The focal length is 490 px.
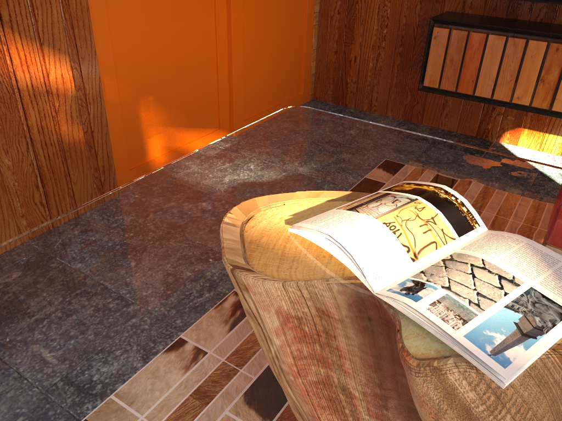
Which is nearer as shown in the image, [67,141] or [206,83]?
[67,141]

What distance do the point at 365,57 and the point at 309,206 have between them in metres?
2.49

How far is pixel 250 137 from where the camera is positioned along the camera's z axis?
1237 millimetres

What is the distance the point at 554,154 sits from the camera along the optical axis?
2.79 m

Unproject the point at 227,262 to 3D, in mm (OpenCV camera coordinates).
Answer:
(-86, 84, 786)

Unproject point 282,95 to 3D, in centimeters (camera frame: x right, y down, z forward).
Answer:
(1, -75, 319)

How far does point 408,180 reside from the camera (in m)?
1.06

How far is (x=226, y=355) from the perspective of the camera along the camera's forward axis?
24.3 inches

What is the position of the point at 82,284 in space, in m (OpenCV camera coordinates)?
(-0.30, 0.11, 0.73)

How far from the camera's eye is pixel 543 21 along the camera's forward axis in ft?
8.37

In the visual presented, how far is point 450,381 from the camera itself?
59 cm

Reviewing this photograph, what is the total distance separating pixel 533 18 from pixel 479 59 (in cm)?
40

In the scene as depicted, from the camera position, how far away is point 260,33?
2780 millimetres

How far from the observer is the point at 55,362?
602mm

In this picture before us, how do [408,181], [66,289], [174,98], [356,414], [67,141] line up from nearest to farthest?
[356,414]
[66,289]
[408,181]
[67,141]
[174,98]

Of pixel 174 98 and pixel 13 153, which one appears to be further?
pixel 174 98

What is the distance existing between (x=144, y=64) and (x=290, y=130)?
118 centimetres

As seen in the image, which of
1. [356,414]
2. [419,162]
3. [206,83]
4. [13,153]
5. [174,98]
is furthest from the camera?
[206,83]

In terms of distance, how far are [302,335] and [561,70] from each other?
2.29 meters

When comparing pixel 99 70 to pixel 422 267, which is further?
pixel 99 70

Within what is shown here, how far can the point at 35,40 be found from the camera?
66.2 inches

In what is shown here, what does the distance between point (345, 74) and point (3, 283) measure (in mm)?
2904

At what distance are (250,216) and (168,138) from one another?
5.49 feet
